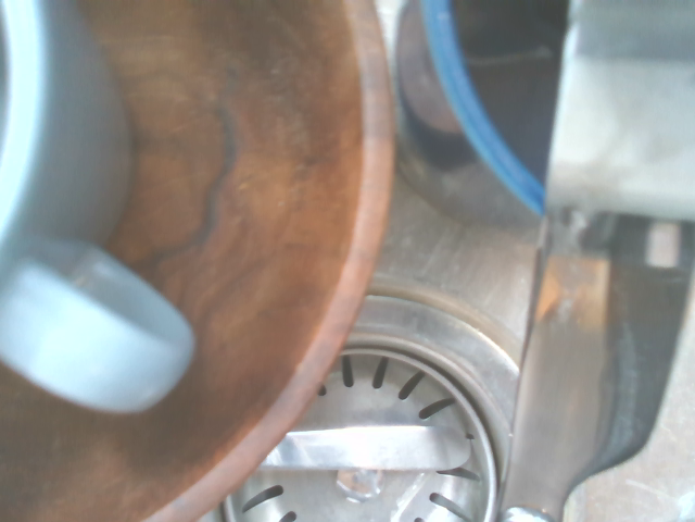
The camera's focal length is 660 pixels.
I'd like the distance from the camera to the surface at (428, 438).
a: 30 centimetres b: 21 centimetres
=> b
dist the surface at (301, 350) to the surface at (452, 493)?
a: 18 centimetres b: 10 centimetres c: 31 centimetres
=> b
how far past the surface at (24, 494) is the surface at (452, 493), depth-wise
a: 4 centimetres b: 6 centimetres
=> b
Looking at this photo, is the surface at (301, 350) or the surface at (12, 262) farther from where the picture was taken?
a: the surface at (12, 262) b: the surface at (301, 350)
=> b
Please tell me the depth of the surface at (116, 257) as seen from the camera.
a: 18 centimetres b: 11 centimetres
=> a
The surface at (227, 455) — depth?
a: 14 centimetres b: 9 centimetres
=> a
